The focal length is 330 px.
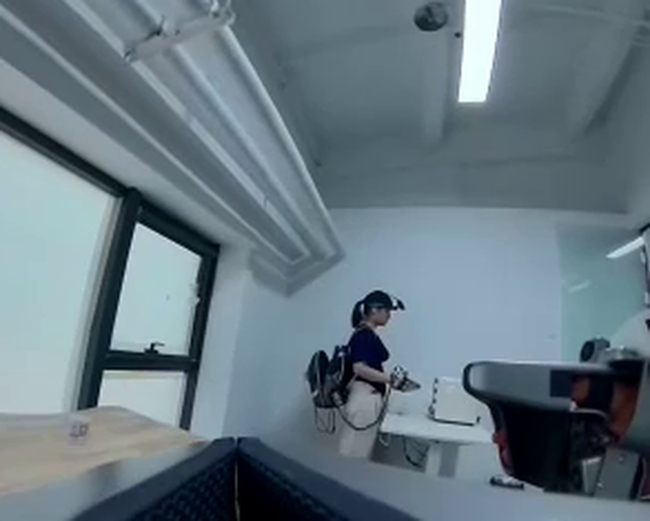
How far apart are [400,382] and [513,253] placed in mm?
1581

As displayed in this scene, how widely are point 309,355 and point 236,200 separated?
1.60 meters

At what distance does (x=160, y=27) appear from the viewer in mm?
885

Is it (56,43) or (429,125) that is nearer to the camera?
(56,43)

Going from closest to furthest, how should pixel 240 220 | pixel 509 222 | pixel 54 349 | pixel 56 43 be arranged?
pixel 56 43 → pixel 54 349 → pixel 240 220 → pixel 509 222

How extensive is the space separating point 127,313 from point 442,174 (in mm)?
3019

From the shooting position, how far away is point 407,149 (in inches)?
136.82

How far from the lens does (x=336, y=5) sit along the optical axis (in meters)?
2.10

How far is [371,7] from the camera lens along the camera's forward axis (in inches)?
83.49

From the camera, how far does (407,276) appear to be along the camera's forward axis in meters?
3.07

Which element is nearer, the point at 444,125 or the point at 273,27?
the point at 273,27

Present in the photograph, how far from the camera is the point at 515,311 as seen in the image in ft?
9.15

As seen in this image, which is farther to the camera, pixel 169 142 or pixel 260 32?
pixel 260 32

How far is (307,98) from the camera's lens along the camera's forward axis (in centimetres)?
300.7

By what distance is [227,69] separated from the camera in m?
1.08

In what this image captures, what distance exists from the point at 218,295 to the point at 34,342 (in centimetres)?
133.0

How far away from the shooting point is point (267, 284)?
2.74 meters

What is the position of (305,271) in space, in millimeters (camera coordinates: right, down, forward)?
(-187, 107, 3282)

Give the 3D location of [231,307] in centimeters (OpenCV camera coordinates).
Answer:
(-63.2, 32.4, 223.9)

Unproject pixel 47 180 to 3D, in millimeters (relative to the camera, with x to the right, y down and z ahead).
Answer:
(-1168, -373, 1112)

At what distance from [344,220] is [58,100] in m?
2.74

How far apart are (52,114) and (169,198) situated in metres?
0.78

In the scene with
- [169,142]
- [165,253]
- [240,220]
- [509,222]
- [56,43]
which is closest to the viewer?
[56,43]
